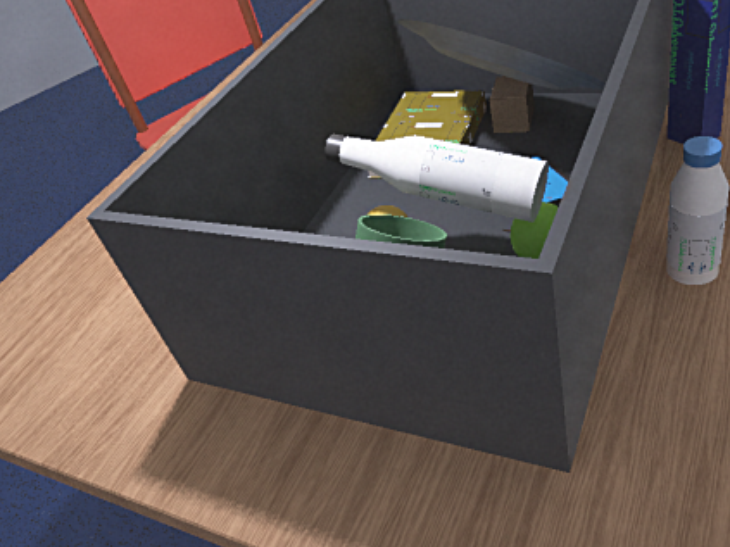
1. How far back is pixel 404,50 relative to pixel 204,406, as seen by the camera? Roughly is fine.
336mm farther.
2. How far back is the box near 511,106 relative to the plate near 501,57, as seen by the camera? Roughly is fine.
167mm farther.
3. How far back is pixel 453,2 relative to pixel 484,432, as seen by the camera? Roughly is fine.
388mm farther.
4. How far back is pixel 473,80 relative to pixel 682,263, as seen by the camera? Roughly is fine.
369mm farther.
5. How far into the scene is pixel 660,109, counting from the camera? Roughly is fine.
About 836mm.
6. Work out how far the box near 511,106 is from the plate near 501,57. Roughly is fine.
approx 173mm
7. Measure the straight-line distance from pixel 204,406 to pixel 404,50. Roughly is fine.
Best guess: 619mm.
